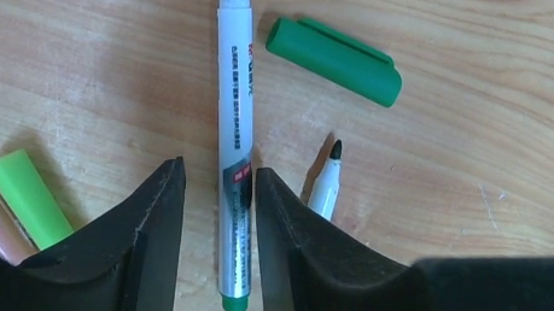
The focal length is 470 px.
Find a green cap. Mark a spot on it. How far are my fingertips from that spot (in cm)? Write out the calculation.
Where the fingertips would meet: at (216, 172), depth: about 14.9 cm
Green cap: at (330, 54), depth: about 13.6 cm
Ahead = object depth - fingertip depth = 13.6 - 14.9 = -1.3 cm
Right of the fingertips: about 3.3 cm
Down from the fingertips: about -3.6 cm
Straight-line distance = sqrt(ahead^2 + right^2 + down^2) = sqrt((-1.3)^2 + 3.3^2 + (-3.6)^2) = 5.1 cm
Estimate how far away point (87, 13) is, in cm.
13.6
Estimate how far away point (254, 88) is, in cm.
14.7
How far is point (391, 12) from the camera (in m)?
0.144
